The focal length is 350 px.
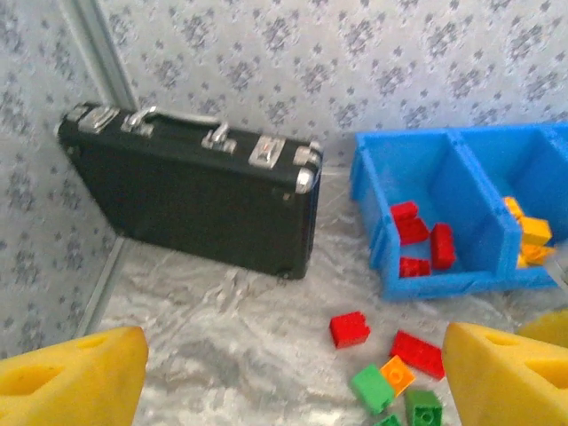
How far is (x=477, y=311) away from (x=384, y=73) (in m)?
0.369

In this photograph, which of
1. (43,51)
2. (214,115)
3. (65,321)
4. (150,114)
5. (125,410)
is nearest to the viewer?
(125,410)

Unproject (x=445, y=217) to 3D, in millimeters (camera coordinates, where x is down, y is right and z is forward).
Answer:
(7, 251, 552)

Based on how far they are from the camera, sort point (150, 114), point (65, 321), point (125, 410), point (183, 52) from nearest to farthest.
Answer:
1. point (125, 410)
2. point (150, 114)
3. point (65, 321)
4. point (183, 52)

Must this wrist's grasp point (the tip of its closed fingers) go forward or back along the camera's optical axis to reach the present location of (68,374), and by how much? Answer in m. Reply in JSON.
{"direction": "back", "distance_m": 0.028}

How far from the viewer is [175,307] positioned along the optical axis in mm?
473

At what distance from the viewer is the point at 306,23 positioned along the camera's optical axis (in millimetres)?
477

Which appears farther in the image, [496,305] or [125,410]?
[496,305]

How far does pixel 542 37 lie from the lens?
1.559 ft

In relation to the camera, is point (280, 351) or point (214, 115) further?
point (214, 115)

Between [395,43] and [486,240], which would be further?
[395,43]

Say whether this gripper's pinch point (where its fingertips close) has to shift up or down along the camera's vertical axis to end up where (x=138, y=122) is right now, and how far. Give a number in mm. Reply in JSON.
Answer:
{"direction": "up", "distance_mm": 131}

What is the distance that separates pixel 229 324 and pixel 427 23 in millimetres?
484

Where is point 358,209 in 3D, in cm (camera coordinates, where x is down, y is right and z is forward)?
(-0.8, 11.9, 58.5)

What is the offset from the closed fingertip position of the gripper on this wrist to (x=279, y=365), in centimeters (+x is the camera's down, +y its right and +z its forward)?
(15.1, -1.3, 33.3)

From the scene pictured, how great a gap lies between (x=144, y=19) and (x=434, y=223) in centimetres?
52.9

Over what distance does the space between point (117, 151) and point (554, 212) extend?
24.09 inches

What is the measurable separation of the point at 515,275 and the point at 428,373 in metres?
0.169

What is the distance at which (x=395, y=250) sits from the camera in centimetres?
41.2

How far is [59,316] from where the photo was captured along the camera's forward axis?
0.463 metres

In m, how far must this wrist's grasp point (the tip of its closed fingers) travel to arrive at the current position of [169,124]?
0.336

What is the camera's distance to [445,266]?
49.4 centimetres

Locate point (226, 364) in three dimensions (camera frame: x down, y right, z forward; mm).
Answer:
(185, -76, 426)

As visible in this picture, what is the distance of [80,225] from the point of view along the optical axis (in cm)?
49.7

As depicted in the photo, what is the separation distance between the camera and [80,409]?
66 millimetres

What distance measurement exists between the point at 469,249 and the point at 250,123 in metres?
0.401

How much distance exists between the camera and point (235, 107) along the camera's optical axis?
23.07 inches
